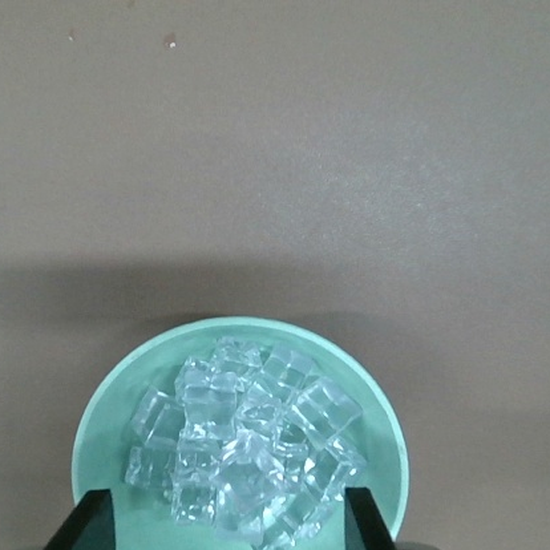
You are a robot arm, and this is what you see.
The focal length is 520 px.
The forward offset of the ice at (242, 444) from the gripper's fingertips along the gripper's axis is 0.076 meters.
